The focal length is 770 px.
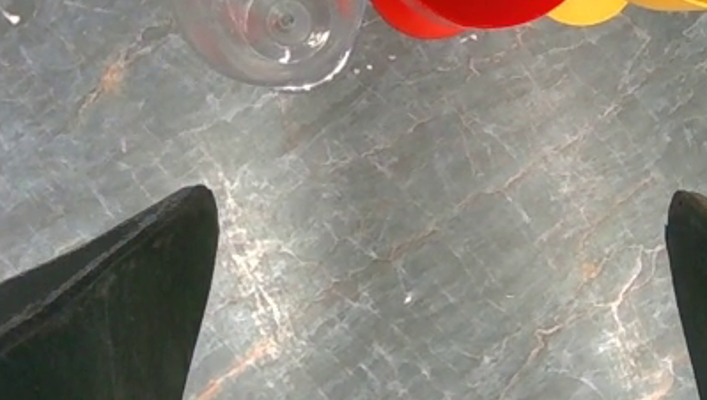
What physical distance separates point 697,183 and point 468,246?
0.143 m

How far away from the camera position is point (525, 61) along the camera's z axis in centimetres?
42.0

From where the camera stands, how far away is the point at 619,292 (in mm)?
443

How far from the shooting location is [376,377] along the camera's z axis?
0.446 m

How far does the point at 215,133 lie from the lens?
1.382 feet

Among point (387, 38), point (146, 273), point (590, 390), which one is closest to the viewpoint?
point (146, 273)

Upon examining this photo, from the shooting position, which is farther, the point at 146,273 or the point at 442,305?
the point at 442,305

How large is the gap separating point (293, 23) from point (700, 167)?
31.4 cm

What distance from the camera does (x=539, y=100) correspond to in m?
0.424

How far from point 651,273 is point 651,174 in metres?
0.059

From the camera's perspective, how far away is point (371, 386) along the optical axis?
447 mm

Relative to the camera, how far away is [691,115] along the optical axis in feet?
1.405

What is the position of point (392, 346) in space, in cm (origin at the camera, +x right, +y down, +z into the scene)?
(2.3, 8.1, 44.3)

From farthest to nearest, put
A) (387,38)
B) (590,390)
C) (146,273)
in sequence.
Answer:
(590,390)
(387,38)
(146,273)

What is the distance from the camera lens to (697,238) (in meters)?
0.124

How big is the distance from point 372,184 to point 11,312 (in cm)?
33.8

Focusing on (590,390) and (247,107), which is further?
(590,390)

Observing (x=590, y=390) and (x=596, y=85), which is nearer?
(x=596, y=85)

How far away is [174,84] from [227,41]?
0.213m

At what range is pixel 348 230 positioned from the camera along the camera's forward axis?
1.418ft

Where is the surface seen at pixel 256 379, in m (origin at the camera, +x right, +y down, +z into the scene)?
(-0.051, 0.097, 0.443)

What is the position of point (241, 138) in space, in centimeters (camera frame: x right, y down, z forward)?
(-5.9, -3.4, 42.2)

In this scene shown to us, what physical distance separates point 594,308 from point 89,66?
31.0 centimetres
